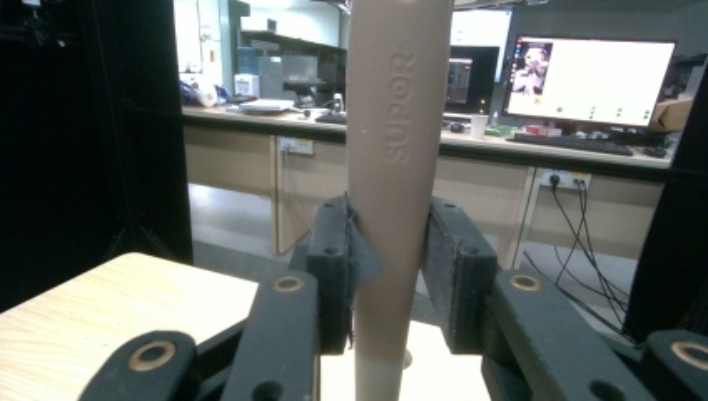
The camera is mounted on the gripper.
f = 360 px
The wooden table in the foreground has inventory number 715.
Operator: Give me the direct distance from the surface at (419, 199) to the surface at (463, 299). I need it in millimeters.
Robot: Roughly 28 mm
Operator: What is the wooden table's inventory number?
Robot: The wooden table's inventory number is 715.
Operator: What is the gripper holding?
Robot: It is holding a beige handle with SUPOR embossed on it.
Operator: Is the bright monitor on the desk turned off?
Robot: No, its screen is lit.
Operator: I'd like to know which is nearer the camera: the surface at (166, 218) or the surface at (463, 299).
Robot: The surface at (463, 299)
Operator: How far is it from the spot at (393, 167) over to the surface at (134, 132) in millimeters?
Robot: Roughly 1556 mm
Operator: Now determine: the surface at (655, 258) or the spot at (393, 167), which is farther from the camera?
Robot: The surface at (655, 258)
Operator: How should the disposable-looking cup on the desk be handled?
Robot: Grip it gently and keep it upright.
